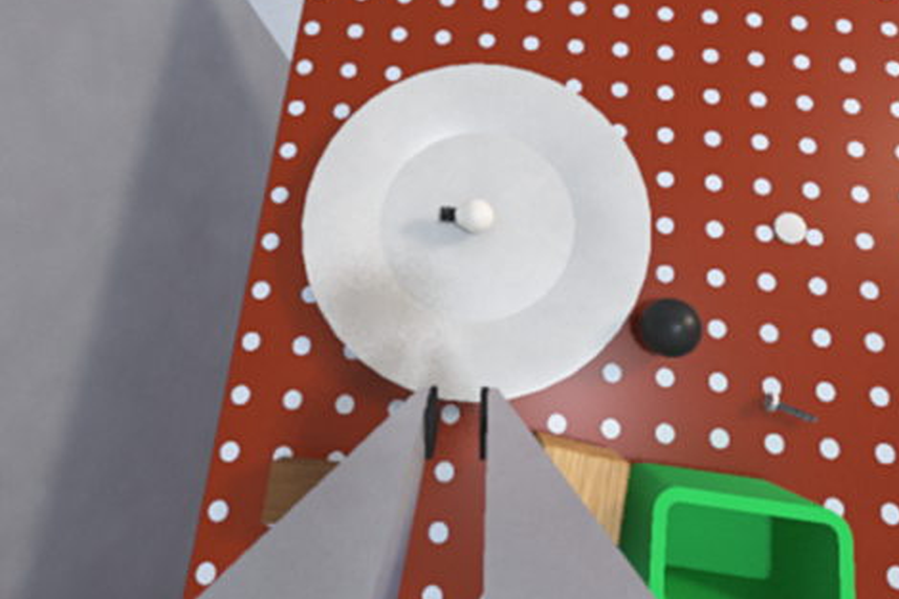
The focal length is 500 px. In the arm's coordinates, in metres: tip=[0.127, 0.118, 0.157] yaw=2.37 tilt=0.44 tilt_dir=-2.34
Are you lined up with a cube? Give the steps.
Cube: pixel (592, 477)
Where the gripper would land: (478, 380)
Offset right in the image ≈ 0.066 m
Offset up in the image ≈ -0.051 m
Image right, in the arm's axes = (cos(yaw), sin(yaw)) = (cos(2.37), sin(2.37)) = (-0.717, 0.697)
Image up, in the arm's axes = (-sin(yaw), cos(yaw)) = (-0.697, -0.717)
Move = offset right × image right + offset up × image up = 0.066 × (-0.717, 0.697) + (-0.051) × (-0.697, -0.717) = (-0.012, 0.083) m
Target = tip + move = (0.127, 0.118) + (-0.012, 0.083) = (0.115, 0.201) m
Distance to move = √((-0.012)² + 0.083²) = 0.084 m
Lined up (within 0.02 m)? 0.084 ≥ 0.02, so no
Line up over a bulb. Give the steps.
Bulb: pixel (469, 215)
Where the gripper would land: (478, 380)
Offset right in the image ≈ -0.007 m
Offset up in the image ≈ 0.112 m
Image right, in the arm's axes = (cos(yaw), sin(yaw)) = (cos(2.37), sin(2.37)) = (-0.717, 0.697)
Image up, in the arm's axes = (-sin(yaw), cos(yaw)) = (-0.697, -0.717)
Move = offset right × image right + offset up × image up = -0.007 × (-0.717, 0.697) + 0.112 × (-0.697, -0.717) = (-0.073, -0.085) m
Target = tip + move = (0.127, 0.118) + (-0.073, -0.085) = (0.054, 0.033) m
Distance to move = √((-0.073)² + (-0.085)²) = 0.112 m
Lined up already (within 0.02 m)? 0.112 ≥ 0.02, so no
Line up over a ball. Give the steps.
Ball: pixel (670, 328)
Where the gripper would land: (478, 380)
Offset right in the image ≈ 0.122 m
Offset up in the image ≈ 0.034 m
Image right, in the arm's axes = (cos(yaw), sin(yaw)) = (cos(2.37), sin(2.37)) = (-0.717, 0.697)
Image up, in the arm's axes = (-sin(yaw), cos(yaw)) = (-0.697, -0.717)
Move = offset right × image right + offset up × image up = 0.122 × (-0.717, 0.697) + 0.034 × (-0.697, -0.717) = (-0.111, 0.061) m
Target = tip + move = (0.127, 0.118) + (-0.111, 0.061) = (0.016, 0.179) m
Distance to move = √((-0.111)² + 0.061²) = 0.127 m
Lined up already (within 0.02 m)? 0.127 ≥ 0.02, so no
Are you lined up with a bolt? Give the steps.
Bolt: pixel (787, 408)
Where the gripper would land: (478, 380)
Offset right in the image ≈ 0.206 m
Offset up in the image ≈ -0.017 m
Image right, in the arm's axes = (cos(yaw), sin(yaw)) = (cos(2.37), sin(2.37)) = (-0.717, 0.697)
Image up, in the arm's axes = (-sin(yaw), cos(yaw)) = (-0.697, -0.717)
Move = offset right × image right + offset up × image up = 0.206 × (-0.717, 0.697) + (-0.017) × (-0.697, -0.717) = (-0.136, 0.156) m
Target = tip + move = (0.127, 0.118) + (-0.136, 0.156) = (-0.009, 0.274) m
Distance to move = √((-0.136)² + 0.156²) = 0.207 m
Lined up (within 0.02 m)? 0.207 ≥ 0.02, so no
